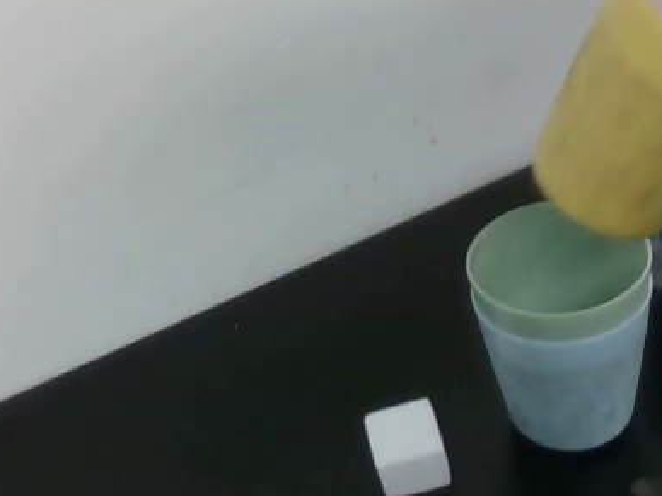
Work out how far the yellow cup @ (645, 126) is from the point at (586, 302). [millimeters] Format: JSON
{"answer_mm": 170}
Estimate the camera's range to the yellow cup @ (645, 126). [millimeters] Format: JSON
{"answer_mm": 349}
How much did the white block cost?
I can't tell the price of the white block from a photo.
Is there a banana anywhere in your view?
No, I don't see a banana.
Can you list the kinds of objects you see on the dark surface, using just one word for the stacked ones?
Cups
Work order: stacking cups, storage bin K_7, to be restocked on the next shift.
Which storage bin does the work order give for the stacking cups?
Bin K_7
